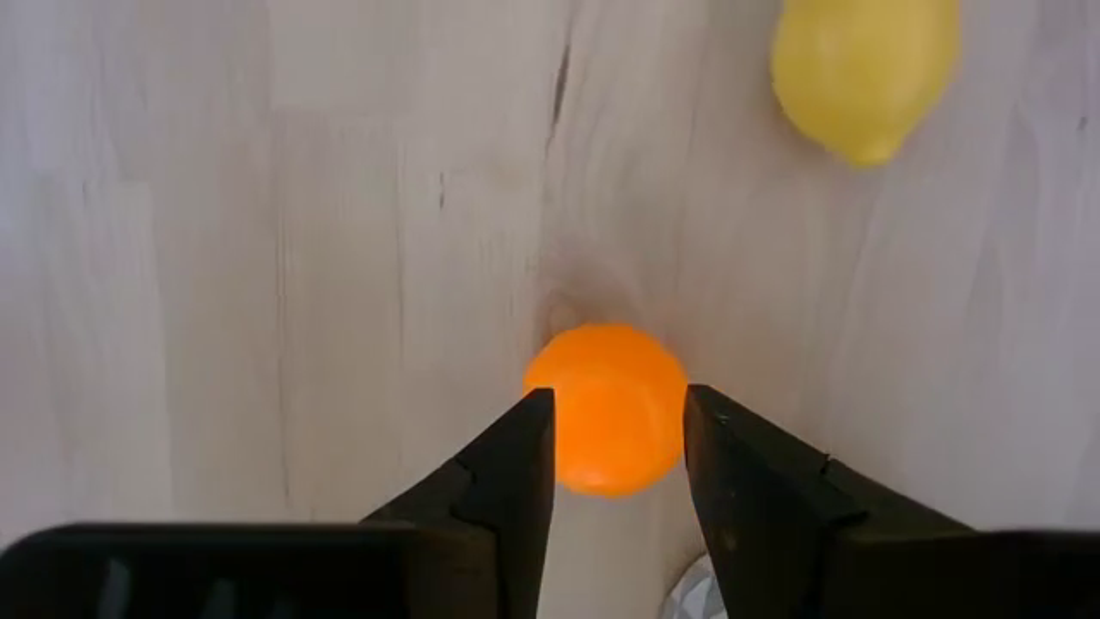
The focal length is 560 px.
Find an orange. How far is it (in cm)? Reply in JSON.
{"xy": [605, 408], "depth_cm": 15.1}
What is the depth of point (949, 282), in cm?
17.9
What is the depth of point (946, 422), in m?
0.189
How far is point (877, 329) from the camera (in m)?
0.184
